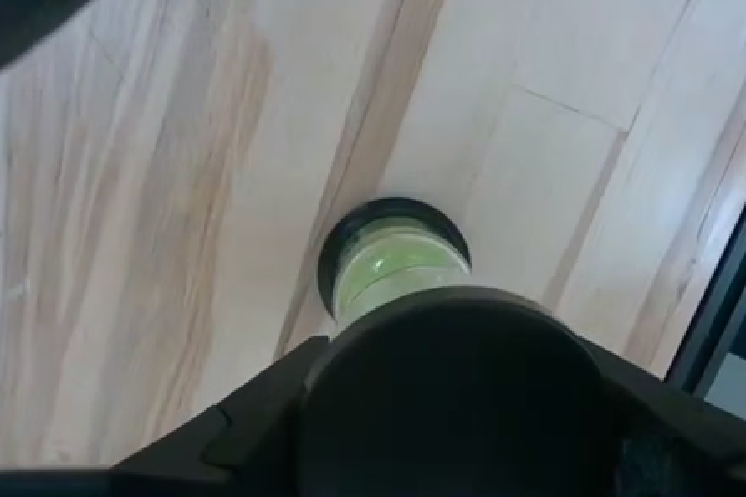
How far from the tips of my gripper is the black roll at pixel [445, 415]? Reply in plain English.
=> 1.3 inches.
